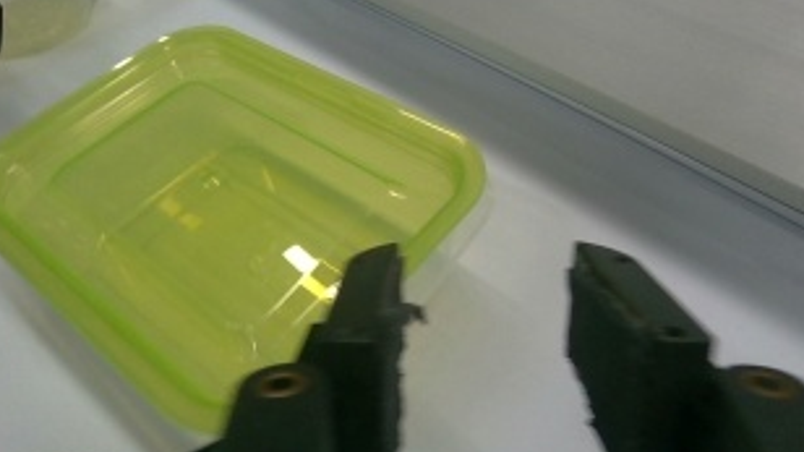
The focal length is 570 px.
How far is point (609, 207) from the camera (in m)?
0.215
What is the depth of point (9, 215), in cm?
17.3
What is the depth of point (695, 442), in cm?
7.5
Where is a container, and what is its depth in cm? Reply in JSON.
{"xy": [212, 192], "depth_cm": 23.0}
